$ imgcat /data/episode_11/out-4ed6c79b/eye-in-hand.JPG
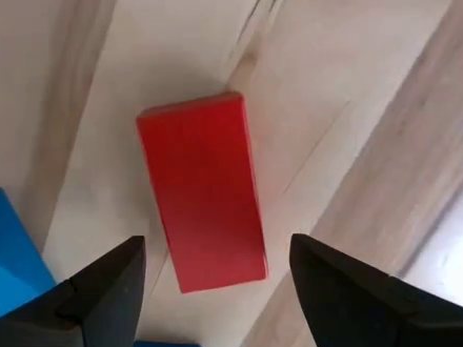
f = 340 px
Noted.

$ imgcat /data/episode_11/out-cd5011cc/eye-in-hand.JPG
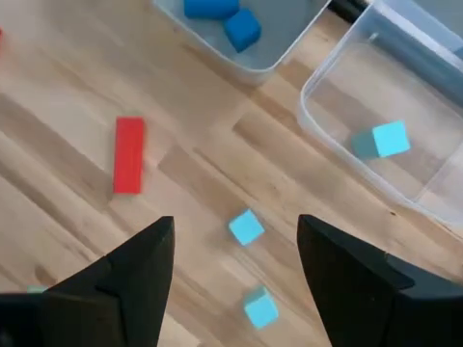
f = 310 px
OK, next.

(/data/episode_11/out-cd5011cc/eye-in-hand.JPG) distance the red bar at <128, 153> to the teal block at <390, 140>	0.285 m.
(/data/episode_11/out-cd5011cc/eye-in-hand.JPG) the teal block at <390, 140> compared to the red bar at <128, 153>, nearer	The teal block.
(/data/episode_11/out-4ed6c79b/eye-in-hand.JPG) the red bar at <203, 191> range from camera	0.100 m.
